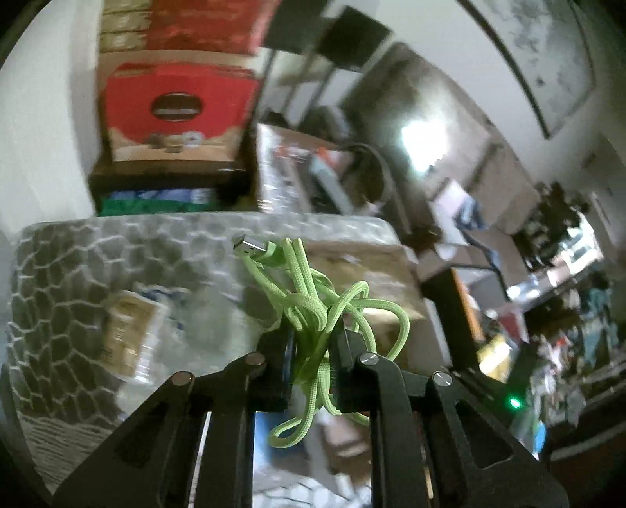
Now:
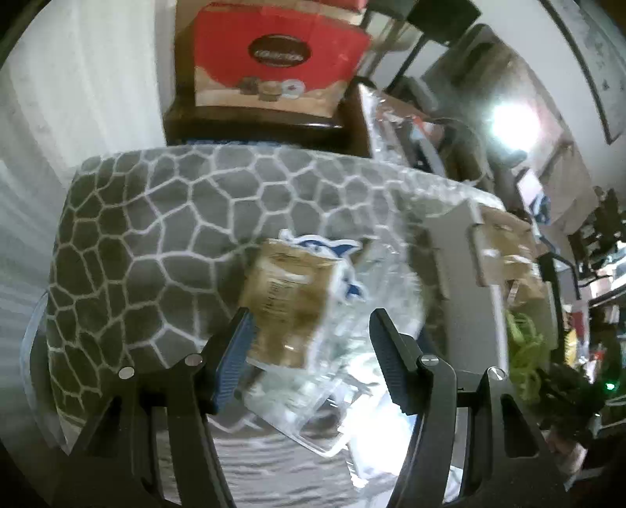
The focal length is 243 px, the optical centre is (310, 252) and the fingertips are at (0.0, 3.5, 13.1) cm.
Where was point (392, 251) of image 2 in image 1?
[222, 292]
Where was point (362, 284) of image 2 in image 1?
[186, 322]
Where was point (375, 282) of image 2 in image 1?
[197, 320]
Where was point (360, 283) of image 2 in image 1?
[185, 321]
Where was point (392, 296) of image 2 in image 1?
[212, 331]
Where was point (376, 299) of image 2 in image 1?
[196, 334]
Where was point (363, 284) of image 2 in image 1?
[187, 322]
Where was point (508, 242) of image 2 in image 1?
[347, 273]
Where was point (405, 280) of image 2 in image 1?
[229, 317]
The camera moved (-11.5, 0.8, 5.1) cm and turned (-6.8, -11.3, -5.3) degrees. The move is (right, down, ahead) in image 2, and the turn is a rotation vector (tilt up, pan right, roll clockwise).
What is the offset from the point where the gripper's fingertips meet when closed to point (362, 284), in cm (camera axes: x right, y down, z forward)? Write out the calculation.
Match in image 1: (186, 322)
Lens distortion: too large to triangulate
Estimated depth ≈ 17.6 cm
Right of the camera = (x − centre x) × depth ÷ focal length = (362 − 310) × 17.6 ÷ 243 = 3.8 cm
Down from the camera = (y − centre y) × depth ÷ focal length = (284 − 252) × 17.6 ÷ 243 = 2.3 cm
Offset = (right, down, depth) − fingertips = (3.8, 2.3, 17.6) − (0.0, 3.5, 13.1) = (3.8, -1.2, 4.5) cm
Would the fingertips close on that exact spot? no
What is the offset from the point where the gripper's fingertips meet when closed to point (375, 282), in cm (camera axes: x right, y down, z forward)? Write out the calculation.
Match in image 1: (197, 320)
Lens distortion: too large to triangulate
Estimated depth ≈ 18.2 cm
Right of the camera = (x − centre x) × depth ÷ focal length = (375 − 310) × 18.2 ÷ 243 = 4.9 cm
Down from the camera = (y − centre y) × depth ÷ focal length = (282 − 252) × 18.2 ÷ 243 = 2.2 cm
Offset = (right, down, depth) − fingertips = (4.9, 2.2, 18.2) − (0.0, 3.5, 13.1) = (4.9, -1.3, 5.1) cm
Would the fingertips close on that exact spot? no
